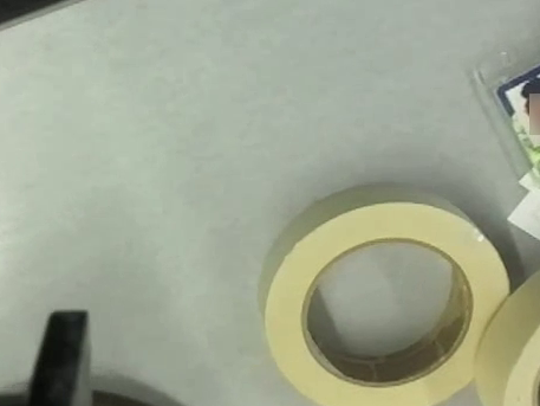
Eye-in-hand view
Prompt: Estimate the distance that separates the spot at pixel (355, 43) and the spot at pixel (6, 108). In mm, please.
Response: 162

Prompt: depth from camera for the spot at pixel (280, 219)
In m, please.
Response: 0.429

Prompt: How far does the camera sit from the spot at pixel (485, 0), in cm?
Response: 39.9

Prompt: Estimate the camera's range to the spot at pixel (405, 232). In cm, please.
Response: 40.8

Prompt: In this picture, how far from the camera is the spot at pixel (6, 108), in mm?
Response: 392

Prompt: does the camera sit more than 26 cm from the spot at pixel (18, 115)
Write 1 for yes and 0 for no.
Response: 1

